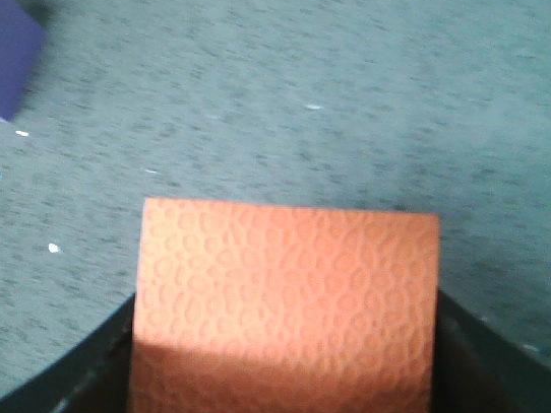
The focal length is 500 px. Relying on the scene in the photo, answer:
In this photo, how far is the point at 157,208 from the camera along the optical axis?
8.9 centimetres

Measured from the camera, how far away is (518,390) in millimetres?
68

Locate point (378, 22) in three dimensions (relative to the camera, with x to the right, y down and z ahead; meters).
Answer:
(0.054, -0.095, 0.257)

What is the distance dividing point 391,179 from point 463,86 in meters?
0.058

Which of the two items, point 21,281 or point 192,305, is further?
point 21,281

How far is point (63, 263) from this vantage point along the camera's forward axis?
251mm

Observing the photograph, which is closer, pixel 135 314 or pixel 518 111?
pixel 135 314

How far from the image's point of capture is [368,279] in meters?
0.086

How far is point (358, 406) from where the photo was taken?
0.274ft

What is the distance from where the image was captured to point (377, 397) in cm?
8.6

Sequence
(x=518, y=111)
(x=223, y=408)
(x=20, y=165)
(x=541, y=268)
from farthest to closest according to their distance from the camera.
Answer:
(x=20, y=165) → (x=518, y=111) → (x=541, y=268) → (x=223, y=408)

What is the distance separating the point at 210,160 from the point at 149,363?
6.84 inches

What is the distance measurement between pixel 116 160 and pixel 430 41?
172mm

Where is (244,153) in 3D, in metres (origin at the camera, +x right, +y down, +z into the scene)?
(-0.016, -0.027, 0.250)

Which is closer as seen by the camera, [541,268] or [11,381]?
[541,268]

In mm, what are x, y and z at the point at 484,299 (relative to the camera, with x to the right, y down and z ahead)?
(87, 39, 213)

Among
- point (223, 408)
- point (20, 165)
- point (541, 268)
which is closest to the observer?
point (223, 408)

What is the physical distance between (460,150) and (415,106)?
30mm

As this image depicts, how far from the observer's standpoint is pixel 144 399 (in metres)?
0.072

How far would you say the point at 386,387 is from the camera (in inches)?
2.95

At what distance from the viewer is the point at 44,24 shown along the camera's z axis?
29.3 centimetres

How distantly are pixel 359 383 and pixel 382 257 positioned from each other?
0.021m
